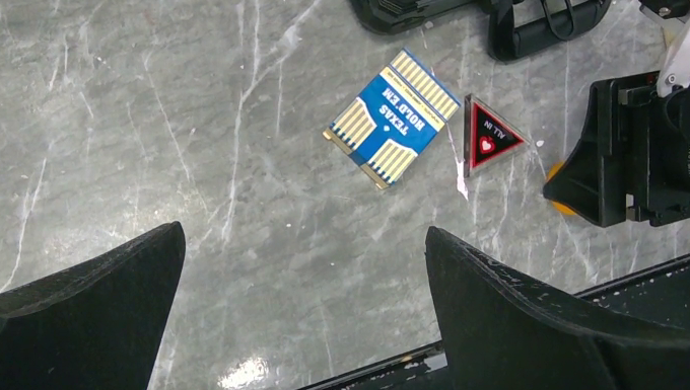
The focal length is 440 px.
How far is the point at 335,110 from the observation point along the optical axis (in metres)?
0.35

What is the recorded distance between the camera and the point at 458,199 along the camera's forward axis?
36.8 cm

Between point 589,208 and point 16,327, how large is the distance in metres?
0.36

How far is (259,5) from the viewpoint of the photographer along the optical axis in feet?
1.11

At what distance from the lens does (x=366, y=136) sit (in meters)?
0.33

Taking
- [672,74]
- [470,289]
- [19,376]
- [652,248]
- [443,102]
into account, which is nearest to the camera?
[19,376]

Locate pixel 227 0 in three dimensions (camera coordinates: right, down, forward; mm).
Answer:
(-91, -151, 331)

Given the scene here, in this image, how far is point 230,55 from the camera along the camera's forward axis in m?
0.33

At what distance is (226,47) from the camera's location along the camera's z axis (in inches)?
12.89

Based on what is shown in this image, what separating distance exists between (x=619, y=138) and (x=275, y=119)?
0.24m

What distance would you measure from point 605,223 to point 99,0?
1.289 ft

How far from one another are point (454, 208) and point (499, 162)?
2.36 inches

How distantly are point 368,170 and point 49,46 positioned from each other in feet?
0.81

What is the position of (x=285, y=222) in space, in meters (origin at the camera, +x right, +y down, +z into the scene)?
(-0.045, 0.020, 0.328)

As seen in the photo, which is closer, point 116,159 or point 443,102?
point 116,159

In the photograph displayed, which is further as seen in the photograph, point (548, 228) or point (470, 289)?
point (548, 228)

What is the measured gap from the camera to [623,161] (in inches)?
11.82

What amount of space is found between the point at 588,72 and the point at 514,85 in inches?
3.21

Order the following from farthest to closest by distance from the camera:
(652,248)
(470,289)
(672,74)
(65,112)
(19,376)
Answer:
(652,248), (65,112), (672,74), (470,289), (19,376)

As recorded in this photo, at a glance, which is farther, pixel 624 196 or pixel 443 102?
pixel 443 102

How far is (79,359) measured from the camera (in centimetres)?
8.4

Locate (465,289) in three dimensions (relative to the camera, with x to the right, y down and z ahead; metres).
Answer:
(0.030, 0.023, 0.111)

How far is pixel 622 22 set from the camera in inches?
17.04
